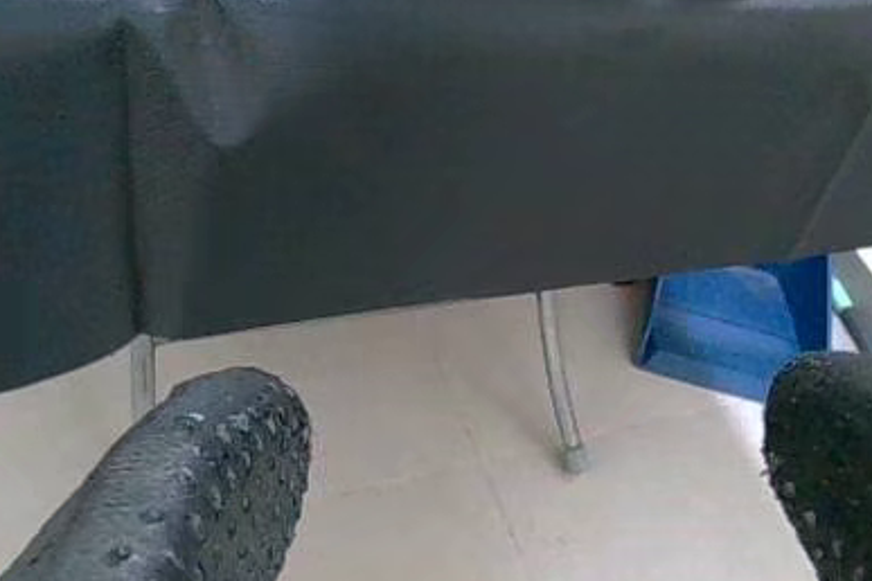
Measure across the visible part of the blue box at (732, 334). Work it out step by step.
Real size ≈ 22.8 cm
Edges: (641, 346), (831, 323)
Size in the image = √((831 − 641)² + (346 − 323)²) = 191 px
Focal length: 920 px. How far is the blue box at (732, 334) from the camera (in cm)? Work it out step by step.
Distance = focal length × real size ÷ size in the image = 920 × 22.8 ÷ 191 = 109.8 cm
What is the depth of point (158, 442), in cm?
7.6
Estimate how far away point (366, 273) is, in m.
0.314
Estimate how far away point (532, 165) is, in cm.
30.3
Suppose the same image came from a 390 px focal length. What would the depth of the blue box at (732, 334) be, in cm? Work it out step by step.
Distance = focal length × real size ÷ size in the image = 390 × 22.8 ÷ 191 = 46.6 cm
